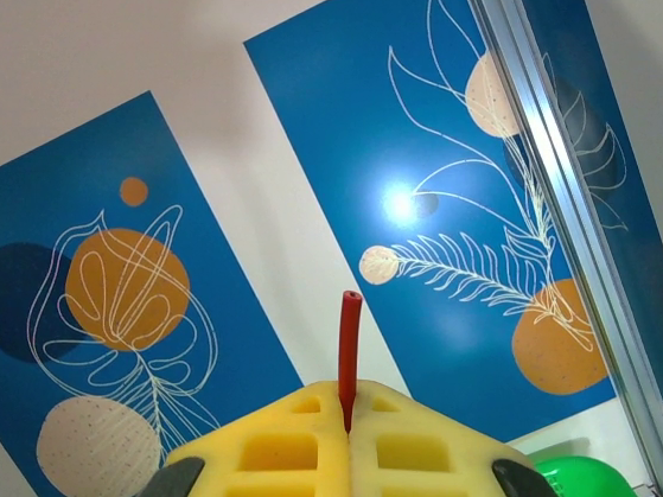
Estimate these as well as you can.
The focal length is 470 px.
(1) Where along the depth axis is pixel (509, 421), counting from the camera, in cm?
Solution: 63.3 centimetres.
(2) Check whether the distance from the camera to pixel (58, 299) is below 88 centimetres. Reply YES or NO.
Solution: YES.
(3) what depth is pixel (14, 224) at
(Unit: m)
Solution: 0.585 metres.
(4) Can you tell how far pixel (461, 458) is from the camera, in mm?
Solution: 64 millimetres.
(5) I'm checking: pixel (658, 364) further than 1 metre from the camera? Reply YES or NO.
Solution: NO.
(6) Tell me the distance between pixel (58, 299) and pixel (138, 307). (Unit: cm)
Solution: 10.3 centimetres.
